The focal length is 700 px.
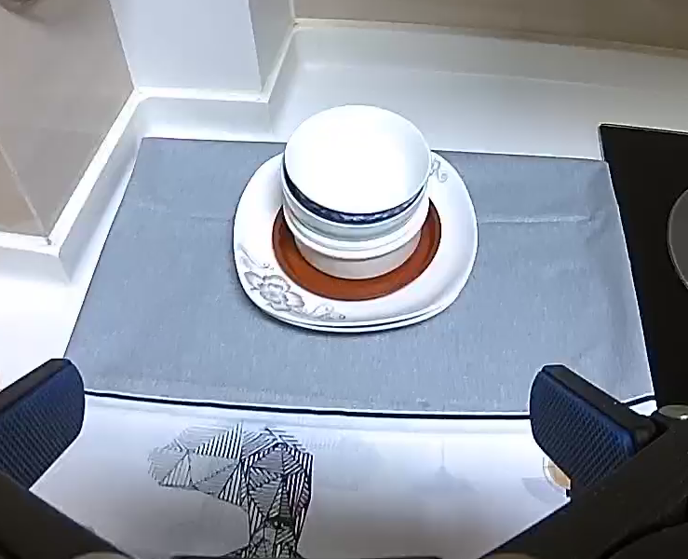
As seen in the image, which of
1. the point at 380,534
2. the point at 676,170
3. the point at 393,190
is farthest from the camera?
the point at 676,170

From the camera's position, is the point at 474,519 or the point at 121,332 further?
the point at 121,332

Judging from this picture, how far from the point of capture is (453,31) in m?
0.781

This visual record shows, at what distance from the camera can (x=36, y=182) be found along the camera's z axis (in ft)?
1.888

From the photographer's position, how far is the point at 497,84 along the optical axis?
0.797 meters

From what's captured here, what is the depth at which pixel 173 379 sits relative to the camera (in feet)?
1.885

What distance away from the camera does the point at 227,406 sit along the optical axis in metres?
0.556

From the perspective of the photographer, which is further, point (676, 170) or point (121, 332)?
point (676, 170)

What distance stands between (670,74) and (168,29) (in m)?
0.588

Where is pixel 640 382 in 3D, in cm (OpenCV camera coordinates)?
(25.0, 9.0, 54.8)

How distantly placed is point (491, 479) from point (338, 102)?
0.467 meters

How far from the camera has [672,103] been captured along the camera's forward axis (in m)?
0.765

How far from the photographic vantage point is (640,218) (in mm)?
660

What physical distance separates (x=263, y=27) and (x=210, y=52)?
61mm

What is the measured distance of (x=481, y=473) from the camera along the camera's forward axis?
0.515 meters

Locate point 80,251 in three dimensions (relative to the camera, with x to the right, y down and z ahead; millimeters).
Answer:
(-257, -25, 648)

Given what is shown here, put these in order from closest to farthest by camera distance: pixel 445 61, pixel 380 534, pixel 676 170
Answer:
1. pixel 380 534
2. pixel 676 170
3. pixel 445 61

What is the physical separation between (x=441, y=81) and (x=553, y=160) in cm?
18.0

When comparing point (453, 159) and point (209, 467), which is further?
point (453, 159)

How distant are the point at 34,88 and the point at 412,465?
0.442 m

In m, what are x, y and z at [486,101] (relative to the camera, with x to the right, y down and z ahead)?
(0.167, -0.204, 0.779)

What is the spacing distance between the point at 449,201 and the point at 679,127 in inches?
13.06

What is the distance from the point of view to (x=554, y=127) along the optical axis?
750 mm
